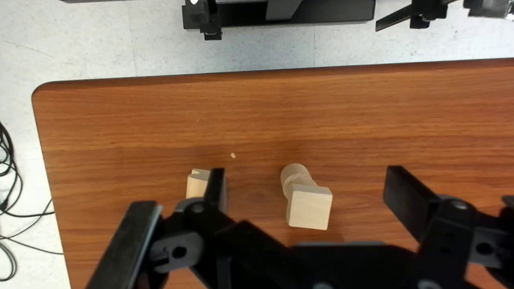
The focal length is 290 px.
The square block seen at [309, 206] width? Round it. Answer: 3 centimeters
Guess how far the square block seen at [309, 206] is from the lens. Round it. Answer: 24 centimeters
